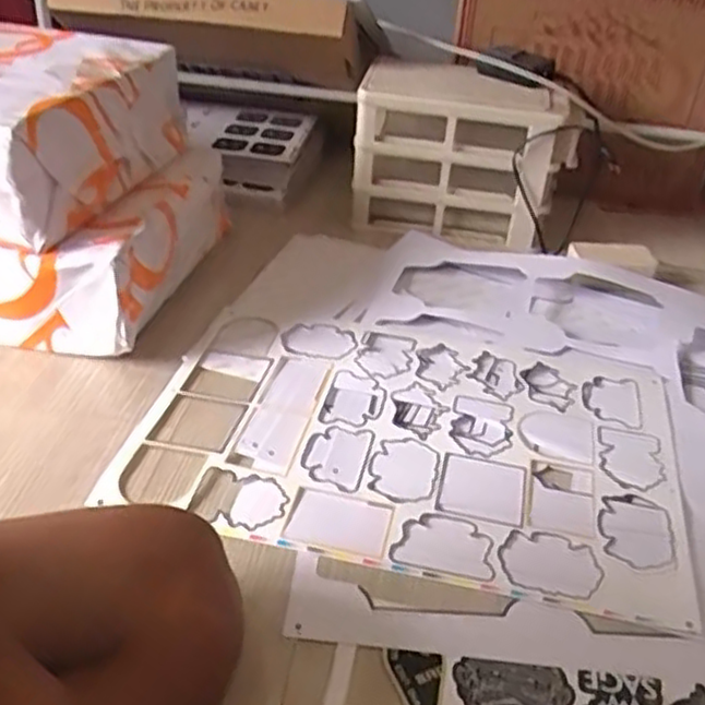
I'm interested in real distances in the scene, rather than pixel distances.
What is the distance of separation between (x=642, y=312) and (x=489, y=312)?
0.612 ft

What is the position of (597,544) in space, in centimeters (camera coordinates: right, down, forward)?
(19.7, 15.4, 61.1)

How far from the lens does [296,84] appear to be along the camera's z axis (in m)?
1.149

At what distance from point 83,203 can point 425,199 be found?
0.442 meters

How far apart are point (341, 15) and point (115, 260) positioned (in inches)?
18.48

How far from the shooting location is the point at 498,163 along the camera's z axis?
977 mm

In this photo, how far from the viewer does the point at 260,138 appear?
114.5 cm

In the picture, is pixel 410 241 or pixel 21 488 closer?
pixel 21 488

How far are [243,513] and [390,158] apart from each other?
1.828 ft

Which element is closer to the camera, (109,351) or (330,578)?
(330,578)

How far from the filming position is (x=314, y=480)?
2.151ft

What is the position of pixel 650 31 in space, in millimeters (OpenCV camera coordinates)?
(418, -449, 1084)

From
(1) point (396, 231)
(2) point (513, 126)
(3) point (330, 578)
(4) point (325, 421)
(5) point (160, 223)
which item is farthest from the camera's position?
(1) point (396, 231)

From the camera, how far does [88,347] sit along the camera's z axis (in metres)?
0.771

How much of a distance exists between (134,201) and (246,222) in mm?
229

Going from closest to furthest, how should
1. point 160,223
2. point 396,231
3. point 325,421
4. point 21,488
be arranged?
1. point 21,488
2. point 325,421
3. point 160,223
4. point 396,231

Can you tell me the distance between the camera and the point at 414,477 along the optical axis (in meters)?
0.664

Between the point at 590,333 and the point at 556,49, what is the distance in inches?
19.10

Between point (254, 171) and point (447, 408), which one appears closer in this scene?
point (447, 408)

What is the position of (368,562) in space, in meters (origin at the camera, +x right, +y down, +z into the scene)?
(0.012, 0.162, 0.589)

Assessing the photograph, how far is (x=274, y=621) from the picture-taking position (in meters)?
0.546

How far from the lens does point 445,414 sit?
0.728m

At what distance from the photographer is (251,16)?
39.58 inches
